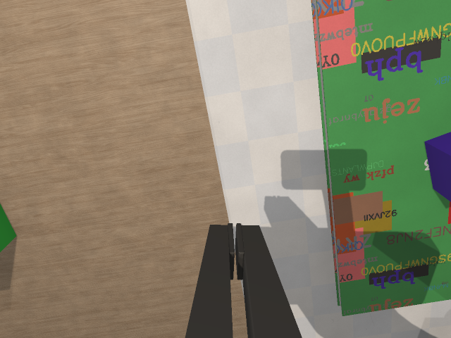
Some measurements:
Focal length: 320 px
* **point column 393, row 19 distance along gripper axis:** 10.4 cm.
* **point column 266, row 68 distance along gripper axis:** 11.6 cm.
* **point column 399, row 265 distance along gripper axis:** 10.2 cm.
